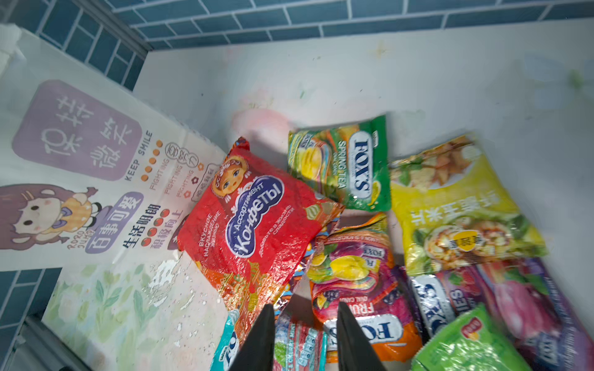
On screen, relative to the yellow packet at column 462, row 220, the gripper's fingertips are lower.
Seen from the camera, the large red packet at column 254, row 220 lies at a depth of 29.0 centimetres.
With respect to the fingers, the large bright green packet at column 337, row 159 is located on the right.
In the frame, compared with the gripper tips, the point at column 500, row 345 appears lower.
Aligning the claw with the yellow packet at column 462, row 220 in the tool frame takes 18.4 centimetres to the right and 4.3 centimetres down.
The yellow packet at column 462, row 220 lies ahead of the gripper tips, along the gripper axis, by 13.4 centimetres.
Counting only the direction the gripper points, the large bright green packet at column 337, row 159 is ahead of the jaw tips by 24.6 centimetres.
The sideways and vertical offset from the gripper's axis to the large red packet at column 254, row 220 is 6.3 centimetres to the left and 7.4 centimetres down.
